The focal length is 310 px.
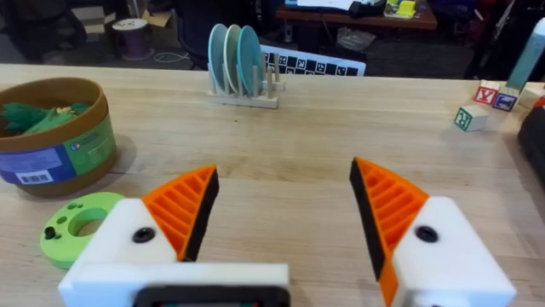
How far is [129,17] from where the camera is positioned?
3.195 meters

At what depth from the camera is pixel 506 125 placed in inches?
19.85

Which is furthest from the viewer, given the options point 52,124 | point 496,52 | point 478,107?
point 496,52

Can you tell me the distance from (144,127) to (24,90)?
154 millimetres

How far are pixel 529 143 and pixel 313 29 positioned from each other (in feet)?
3.812

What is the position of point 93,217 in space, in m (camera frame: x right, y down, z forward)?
(-0.204, 0.077, 0.347)

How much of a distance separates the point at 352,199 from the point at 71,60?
3.115 m

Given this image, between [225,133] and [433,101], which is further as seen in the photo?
[433,101]

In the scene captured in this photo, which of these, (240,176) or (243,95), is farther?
(243,95)

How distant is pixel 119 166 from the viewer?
0.424 metres

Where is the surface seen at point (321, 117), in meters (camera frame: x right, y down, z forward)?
(0.075, -0.053, 0.521)

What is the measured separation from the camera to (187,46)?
1835 millimetres

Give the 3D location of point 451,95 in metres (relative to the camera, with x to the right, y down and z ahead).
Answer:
(0.325, -0.098, 0.577)

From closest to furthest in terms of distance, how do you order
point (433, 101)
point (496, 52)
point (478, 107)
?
point (478, 107) → point (433, 101) → point (496, 52)

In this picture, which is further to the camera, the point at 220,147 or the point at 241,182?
the point at 220,147

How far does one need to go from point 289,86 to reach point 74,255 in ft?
1.432

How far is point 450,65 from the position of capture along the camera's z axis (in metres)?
2.806

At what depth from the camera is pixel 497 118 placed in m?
0.522

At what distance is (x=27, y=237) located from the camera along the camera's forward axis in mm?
334

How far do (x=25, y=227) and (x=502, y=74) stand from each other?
277.9 cm

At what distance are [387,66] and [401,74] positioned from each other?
0.177 m

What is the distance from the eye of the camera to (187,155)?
44.2 centimetres

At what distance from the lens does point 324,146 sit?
0.460m
